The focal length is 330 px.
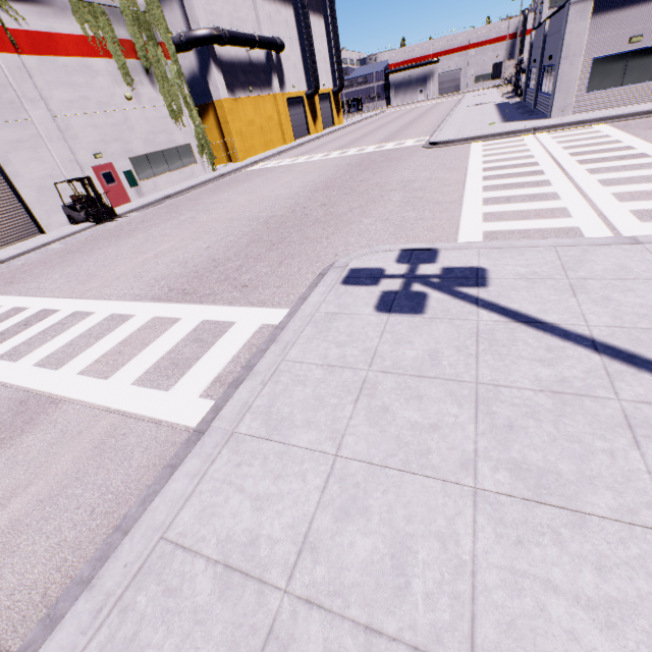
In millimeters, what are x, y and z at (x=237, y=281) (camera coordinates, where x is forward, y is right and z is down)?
(7922, -2141, -1077)

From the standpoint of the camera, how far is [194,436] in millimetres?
4027

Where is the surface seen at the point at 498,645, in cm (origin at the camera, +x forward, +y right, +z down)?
(197, 104, 193)

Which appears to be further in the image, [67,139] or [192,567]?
[67,139]

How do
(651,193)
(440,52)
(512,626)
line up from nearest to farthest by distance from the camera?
(512,626) → (651,193) → (440,52)

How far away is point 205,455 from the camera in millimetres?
3484

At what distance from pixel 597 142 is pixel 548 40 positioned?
567 inches

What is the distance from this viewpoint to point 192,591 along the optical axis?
2.49 metres

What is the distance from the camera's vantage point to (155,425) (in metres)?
4.41

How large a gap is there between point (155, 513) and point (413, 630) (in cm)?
236

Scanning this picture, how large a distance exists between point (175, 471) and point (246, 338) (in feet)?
8.32

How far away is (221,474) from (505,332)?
3803 mm

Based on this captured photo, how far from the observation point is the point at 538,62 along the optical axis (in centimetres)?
2317

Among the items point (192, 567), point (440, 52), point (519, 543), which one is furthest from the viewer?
point (440, 52)

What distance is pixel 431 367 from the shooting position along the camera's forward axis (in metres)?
3.98

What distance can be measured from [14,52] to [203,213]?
1162 cm

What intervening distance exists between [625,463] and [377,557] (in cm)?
217

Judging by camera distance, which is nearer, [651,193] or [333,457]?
[333,457]

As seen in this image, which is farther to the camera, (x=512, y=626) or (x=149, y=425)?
(x=149, y=425)

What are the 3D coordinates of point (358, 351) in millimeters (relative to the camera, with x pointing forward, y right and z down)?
(4469, 440, 356)

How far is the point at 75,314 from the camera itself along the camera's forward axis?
8.07m

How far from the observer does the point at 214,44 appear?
26.1 m

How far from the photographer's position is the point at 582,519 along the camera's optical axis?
2424 millimetres
